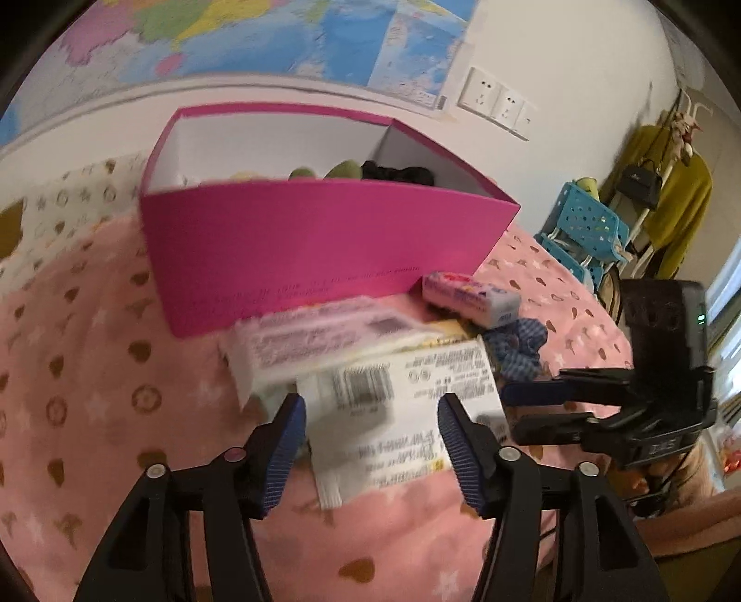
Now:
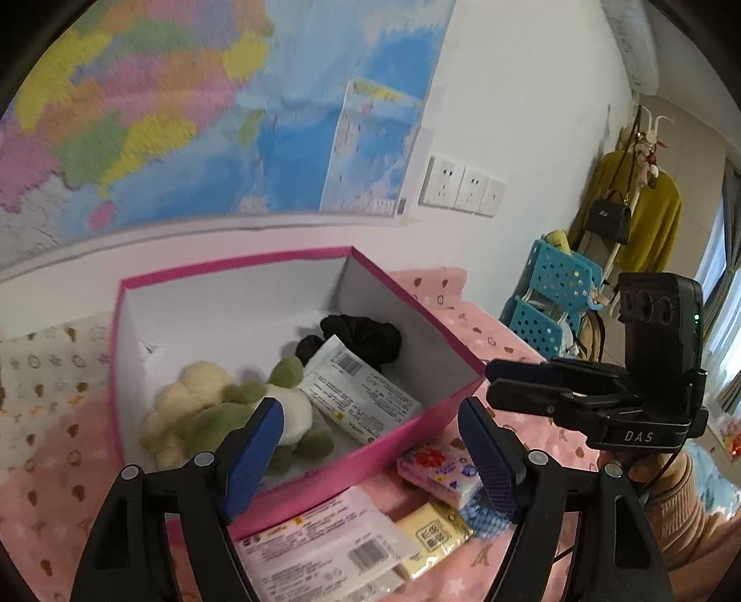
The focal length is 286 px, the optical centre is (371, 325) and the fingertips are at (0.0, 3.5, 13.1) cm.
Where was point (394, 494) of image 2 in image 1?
[419, 314]
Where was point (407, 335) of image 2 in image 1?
[439, 176]
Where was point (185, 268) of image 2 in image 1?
[240, 104]
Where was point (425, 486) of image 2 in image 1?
[451, 305]
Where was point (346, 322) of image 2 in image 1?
[381, 170]
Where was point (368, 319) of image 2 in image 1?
[402, 170]
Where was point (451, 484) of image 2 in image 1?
[481, 293]
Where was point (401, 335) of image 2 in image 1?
[433, 175]
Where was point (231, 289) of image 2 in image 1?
[279, 130]
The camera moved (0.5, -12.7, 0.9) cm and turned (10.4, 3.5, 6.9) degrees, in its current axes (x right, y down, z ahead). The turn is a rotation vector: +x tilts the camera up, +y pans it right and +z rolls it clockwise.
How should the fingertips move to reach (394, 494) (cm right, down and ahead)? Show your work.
Match in image 1: (419, 314)
Lens distortion: too large to triangulate
Depth: about 23.4 cm
Right of the camera: about 2.2 cm
Down from the camera: about 15.8 cm
From the fingertips = (right, down, depth) - fingertips = (2.2, 15.8, 23.4) - (0.0, 3.5, 13.1) = (2.2, 12.3, 10.3) cm
Would the fingertips close on that exact spot? no
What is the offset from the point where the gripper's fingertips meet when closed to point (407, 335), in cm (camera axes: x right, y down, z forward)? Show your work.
Match in image 1: (439, 176)
Lens distortion: too large to triangulate
Depth: about 32.5 cm
Right of the camera = (x - centre x) * depth / focal length = (407 - 371) * 32.5 / 286 = 4.1 cm
Down from the camera = (y - centre y) * depth / focal length = (335 - 325) * 32.5 / 286 = 1.1 cm
From the fingertips = (right, down, depth) - fingertips = (4.1, 1.1, 32.5) - (0.0, 3.5, 13.1) = (4.1, -2.4, 19.4) cm
Would the fingertips close on that exact spot? no
